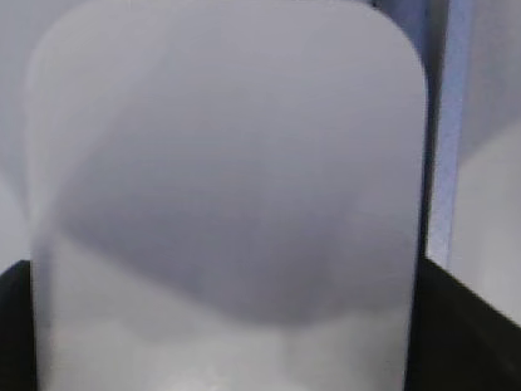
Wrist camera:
how far left right up down to get on the grey frame rail @ 456,77
No need to be exact.
Right by 5cm, up by 4cm.
Using the camera on my hand, how far up or down is the eraser @ 221,177 from where I point? No need to be exact.
Up by 3cm.
If the gripper moves 4cm in the direction it points, is it still short of the grey frame rail @ 456,77, or not?
No.
The eraser @ 221,177 — depth? No need to be exact.
10cm.
